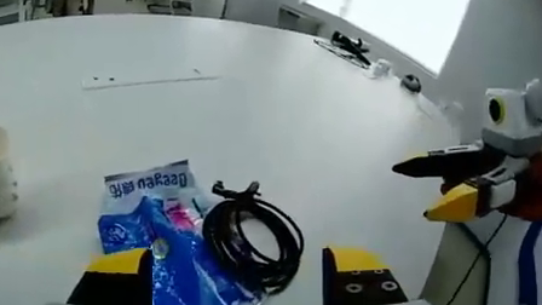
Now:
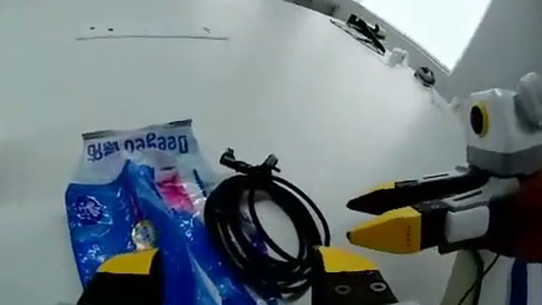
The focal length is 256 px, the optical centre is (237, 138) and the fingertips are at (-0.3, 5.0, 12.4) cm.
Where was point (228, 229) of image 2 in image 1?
[221, 242]
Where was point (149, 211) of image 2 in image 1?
[162, 231]
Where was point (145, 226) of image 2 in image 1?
[160, 243]
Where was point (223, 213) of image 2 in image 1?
[216, 230]
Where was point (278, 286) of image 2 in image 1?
[263, 282]
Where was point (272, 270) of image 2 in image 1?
[258, 271]
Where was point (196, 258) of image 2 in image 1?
[198, 263]
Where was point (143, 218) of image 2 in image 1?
[158, 237]
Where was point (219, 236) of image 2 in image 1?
[214, 247]
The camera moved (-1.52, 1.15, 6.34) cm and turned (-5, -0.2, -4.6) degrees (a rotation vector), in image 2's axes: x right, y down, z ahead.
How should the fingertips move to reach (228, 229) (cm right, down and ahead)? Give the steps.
Match in image 1: (221, 242)
Lens distortion: too large to triangulate
Depth by eye ~ 16.9 cm
Right of the camera ~ -0.7 cm
Down from the camera ~ 6.2 cm
Offset = (right, down, depth) - fingertips = (-0.7, 6.2, 16.9) - (-0.3, 5.0, 12.4) = (-0.4, 1.2, 4.5) cm
Between the fingers? no
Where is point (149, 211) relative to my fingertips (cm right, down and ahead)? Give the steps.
Match in image 1: (162, 231)
Lens distortion: too large to triangulate
Depth by eye ~ 14.2 cm
Right of the camera ~ -5.3 cm
Down from the camera ~ 4.3 cm
Offset = (right, down, depth) - fingertips = (-5.3, 4.3, 14.2) - (-0.3, 5.0, 12.4) = (-5.0, -0.7, 1.8) cm
Between the fingers? no
